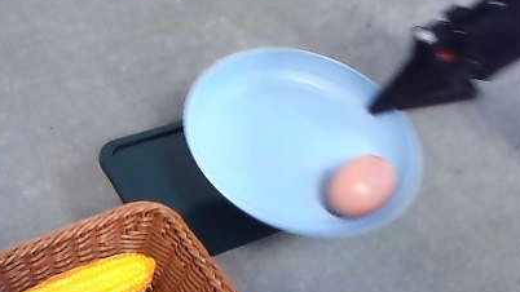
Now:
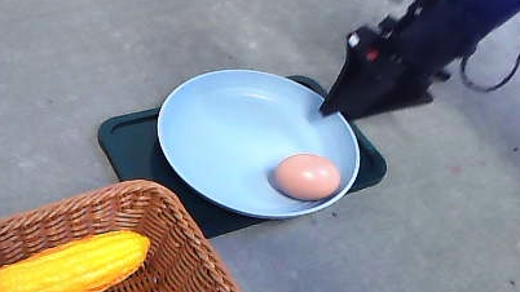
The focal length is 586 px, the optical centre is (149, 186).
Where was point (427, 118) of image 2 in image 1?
[428, 121]
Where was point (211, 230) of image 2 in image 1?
[219, 247]
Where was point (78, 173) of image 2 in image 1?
[81, 198]
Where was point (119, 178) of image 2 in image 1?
[122, 201]
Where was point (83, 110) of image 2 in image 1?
[83, 134]
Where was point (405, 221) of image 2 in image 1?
[411, 226]
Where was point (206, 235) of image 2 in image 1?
[211, 253]
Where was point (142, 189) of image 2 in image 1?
[145, 210]
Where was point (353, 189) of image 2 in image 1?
hidden
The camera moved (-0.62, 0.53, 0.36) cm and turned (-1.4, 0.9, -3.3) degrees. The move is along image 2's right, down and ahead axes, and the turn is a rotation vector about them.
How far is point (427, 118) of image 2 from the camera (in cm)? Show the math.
Match in image 1: (428, 121)
Lens distortion: small
Without the rotation = (428, 121) rotated by (1.4, -0.9, 3.3) degrees = (421, 123)
Disparity in x = 421 - 427 = -6 px, too small to triangulate
Depth by eye ≈ 67.9 cm
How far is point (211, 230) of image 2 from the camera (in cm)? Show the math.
Match in image 1: (219, 247)
Lens distortion: small
Without the rotation = (219, 247) rotated by (1.4, -0.9, 3.3) degrees = (206, 236)
Disparity in y = 236 - 230 = 6 px, too small to triangulate
Depth by eye ≈ 54.3 cm
